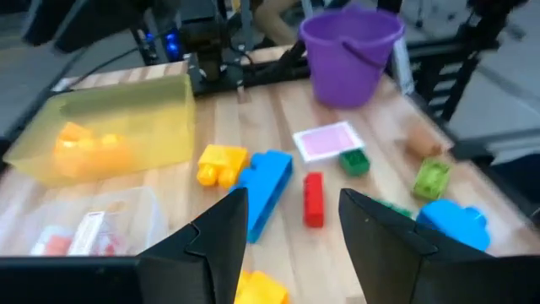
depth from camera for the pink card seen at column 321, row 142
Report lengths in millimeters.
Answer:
418
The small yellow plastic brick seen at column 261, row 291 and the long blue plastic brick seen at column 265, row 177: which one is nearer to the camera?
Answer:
small yellow plastic brick
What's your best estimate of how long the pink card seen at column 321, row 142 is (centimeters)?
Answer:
9.3
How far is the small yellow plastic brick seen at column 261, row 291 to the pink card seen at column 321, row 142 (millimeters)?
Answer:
235
